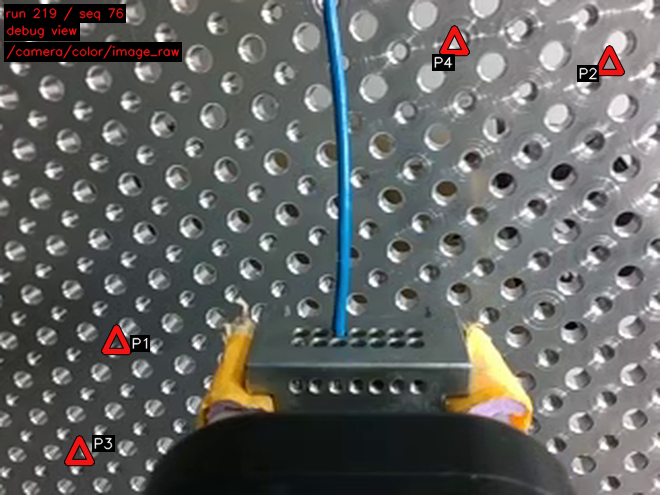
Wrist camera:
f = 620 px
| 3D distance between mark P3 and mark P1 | 2.6 in |
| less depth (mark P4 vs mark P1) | mark P4 |
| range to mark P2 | 7.9 in |
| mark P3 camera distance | 11.7 in |
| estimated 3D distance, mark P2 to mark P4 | 2.0 in |
